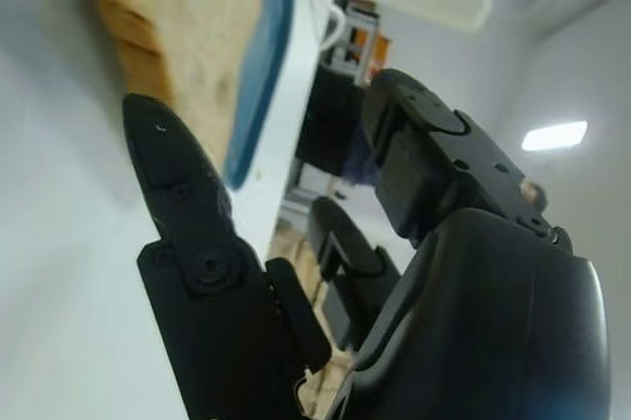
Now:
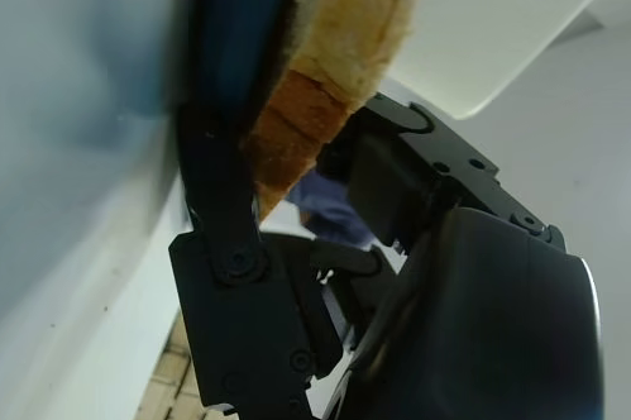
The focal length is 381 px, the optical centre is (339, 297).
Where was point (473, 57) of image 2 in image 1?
out of view
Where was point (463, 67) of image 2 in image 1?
out of view
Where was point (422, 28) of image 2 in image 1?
out of view
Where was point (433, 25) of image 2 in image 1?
out of view
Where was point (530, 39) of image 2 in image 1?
out of view
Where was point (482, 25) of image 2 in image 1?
out of view
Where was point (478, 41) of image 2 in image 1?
out of view
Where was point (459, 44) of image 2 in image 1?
out of view
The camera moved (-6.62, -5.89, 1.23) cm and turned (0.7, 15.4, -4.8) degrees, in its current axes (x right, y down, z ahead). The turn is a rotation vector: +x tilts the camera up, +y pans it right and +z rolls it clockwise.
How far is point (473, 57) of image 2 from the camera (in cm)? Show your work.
In image 1: out of view, so can't triangulate
Depth by eye ≈ 27.0 cm
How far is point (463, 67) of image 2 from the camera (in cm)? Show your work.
In image 1: out of view, so can't triangulate
Depth by eye ≈ 27.8 cm
